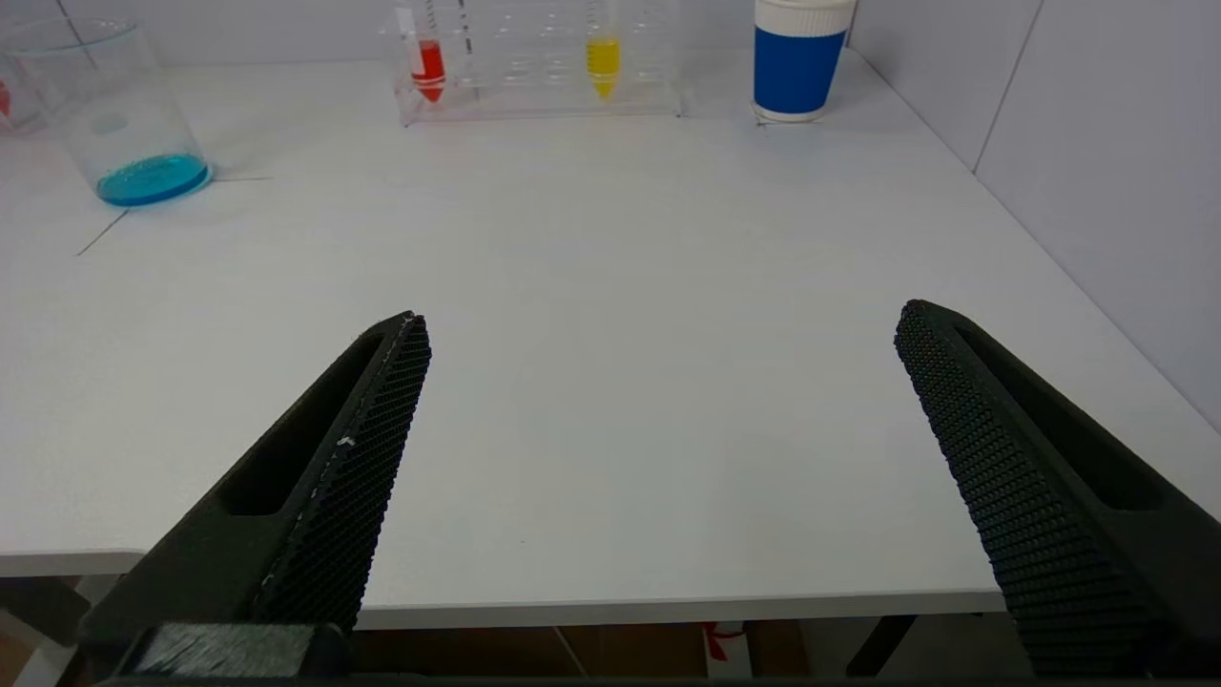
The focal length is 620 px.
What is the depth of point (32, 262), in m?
0.377
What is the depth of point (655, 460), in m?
0.258
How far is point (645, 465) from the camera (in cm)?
25.6
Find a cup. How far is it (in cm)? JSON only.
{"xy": [82, 60], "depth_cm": 36.5}
